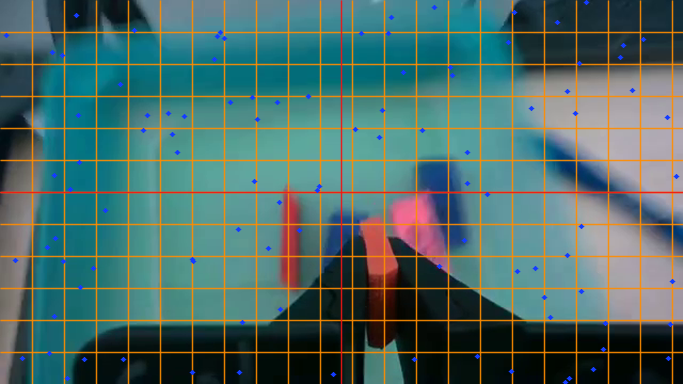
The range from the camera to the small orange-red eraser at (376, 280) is 80 millimetres.
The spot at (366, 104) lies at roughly 208 millimetres from the camera.
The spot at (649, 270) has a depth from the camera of 187 millimetres.
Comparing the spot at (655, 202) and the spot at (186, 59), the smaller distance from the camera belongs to the spot at (186, 59).
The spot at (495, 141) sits 205 millimetres from the camera.
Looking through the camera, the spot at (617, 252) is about 189 millimetres away.
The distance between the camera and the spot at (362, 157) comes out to 199 millimetres.
